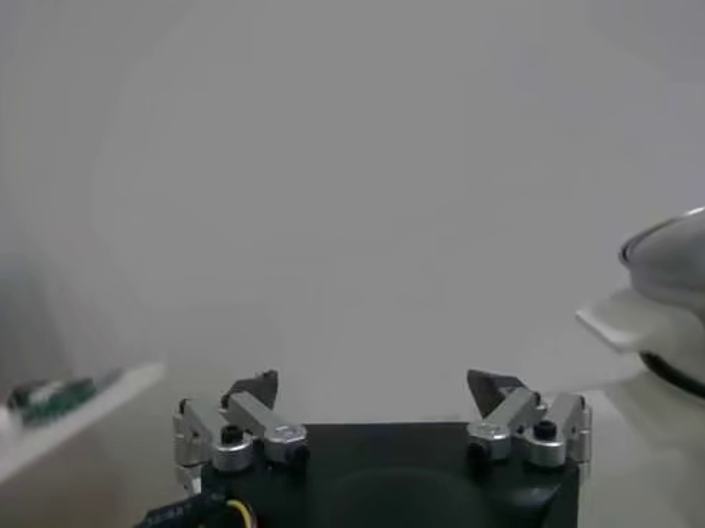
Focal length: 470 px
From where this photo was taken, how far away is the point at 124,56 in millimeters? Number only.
662
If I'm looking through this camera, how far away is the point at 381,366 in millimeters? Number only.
661
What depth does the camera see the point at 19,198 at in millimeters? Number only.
721
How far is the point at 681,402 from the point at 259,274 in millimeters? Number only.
517
